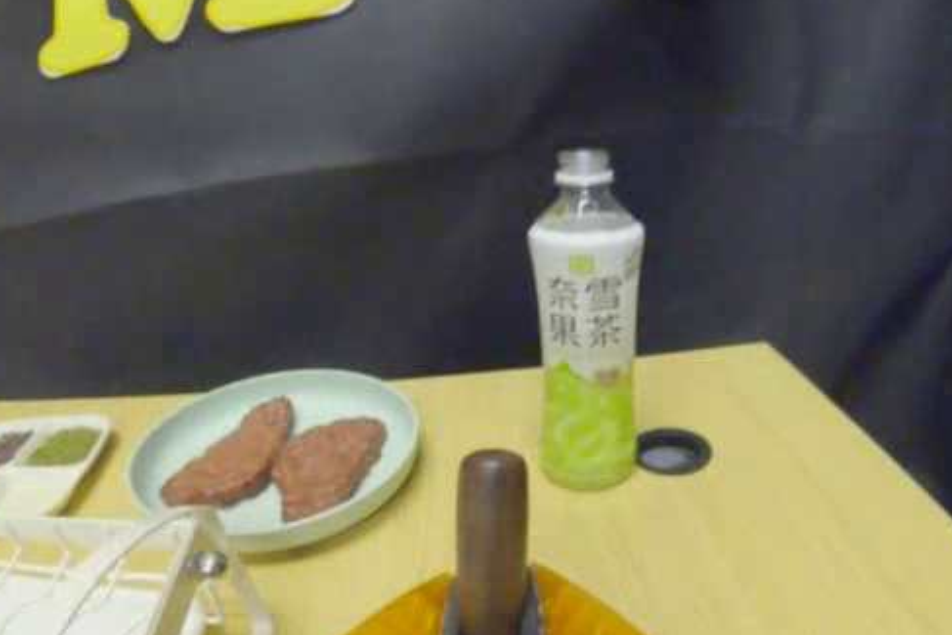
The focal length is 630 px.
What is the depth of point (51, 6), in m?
0.443
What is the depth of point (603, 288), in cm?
29.8
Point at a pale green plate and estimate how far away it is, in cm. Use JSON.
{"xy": [202, 430], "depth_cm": 43.6}
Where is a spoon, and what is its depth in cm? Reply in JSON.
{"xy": [491, 546], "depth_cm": 11.9}
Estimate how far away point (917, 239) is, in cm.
61.6
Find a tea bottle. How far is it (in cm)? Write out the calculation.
Position in the image: (587, 327)
Edges: (540, 319), (636, 319)
Size in the image = 636 - 540 = 96 px
Real size ~ 4.8 cm
Distance from the camera = focal length * real size / size in the image = 630 * 4.8 / 96 = 31.5 cm
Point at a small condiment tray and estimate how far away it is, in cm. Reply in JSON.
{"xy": [16, 465], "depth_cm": 38.6}
